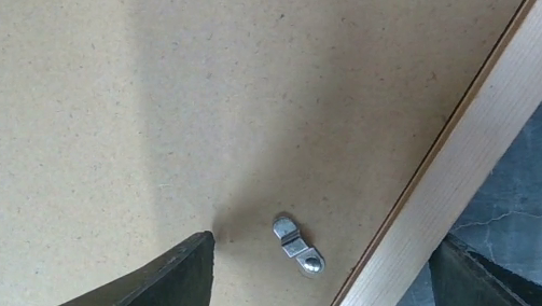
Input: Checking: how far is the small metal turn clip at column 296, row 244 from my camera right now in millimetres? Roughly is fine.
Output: 149 millimetres
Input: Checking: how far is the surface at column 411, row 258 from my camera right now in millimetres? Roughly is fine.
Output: 135 millimetres
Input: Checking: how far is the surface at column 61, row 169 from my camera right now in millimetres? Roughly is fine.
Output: 167 millimetres
